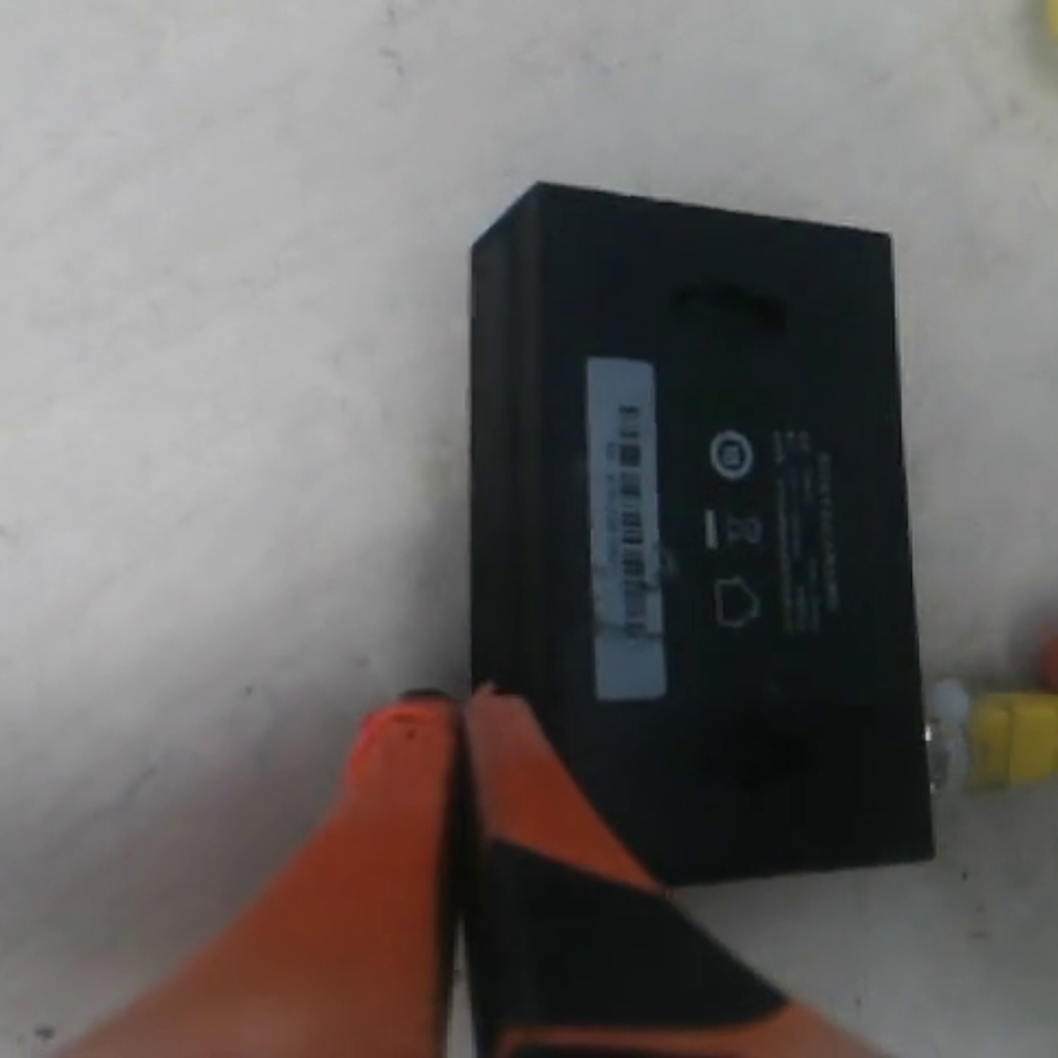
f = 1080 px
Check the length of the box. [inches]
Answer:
3.1 inches
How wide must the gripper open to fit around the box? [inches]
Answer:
2.2 inches
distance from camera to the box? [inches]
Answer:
5.0 inches
